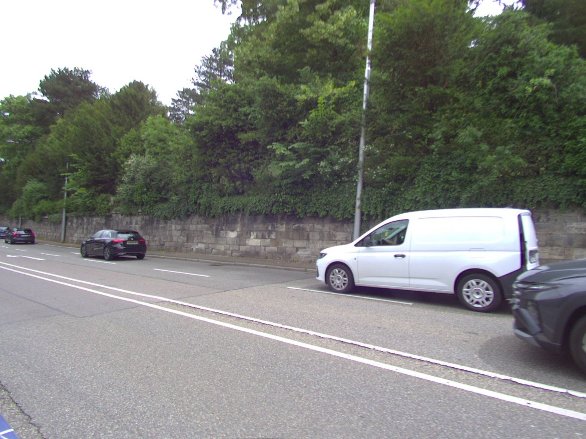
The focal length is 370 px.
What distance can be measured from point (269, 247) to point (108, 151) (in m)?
14.5

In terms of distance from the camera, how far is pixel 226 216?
1683cm

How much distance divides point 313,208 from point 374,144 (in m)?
3.10

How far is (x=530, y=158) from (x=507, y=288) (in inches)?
195

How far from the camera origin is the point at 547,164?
9772 millimetres

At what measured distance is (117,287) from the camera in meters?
10.2

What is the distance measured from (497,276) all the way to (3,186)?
242 feet

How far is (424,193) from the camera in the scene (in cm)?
1129

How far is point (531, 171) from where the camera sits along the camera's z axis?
9.72m

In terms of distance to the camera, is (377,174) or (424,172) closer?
(424,172)

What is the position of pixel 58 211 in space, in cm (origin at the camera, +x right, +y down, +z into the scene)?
(-2098, -69, 3122)

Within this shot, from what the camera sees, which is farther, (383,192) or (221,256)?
(221,256)

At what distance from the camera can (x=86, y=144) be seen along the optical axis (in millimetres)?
25398

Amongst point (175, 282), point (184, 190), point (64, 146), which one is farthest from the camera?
point (64, 146)

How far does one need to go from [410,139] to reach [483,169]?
91.5 inches

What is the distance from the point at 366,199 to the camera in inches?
494

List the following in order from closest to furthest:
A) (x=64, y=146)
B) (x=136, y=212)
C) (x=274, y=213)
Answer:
(x=274, y=213) → (x=136, y=212) → (x=64, y=146)

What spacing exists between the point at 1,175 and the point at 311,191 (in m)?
75.0

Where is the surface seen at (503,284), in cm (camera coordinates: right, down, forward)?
(344, 104, 628)

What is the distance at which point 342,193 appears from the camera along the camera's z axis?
13.0 metres

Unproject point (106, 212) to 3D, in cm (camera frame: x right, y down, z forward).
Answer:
(-1300, -50, 2461)

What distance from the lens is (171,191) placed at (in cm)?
1957
